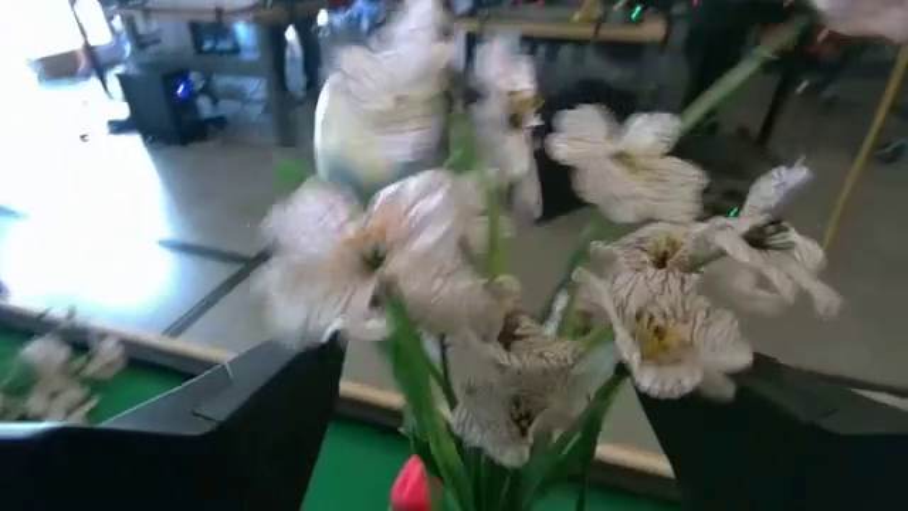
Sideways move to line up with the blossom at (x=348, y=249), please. 3.1 cm left
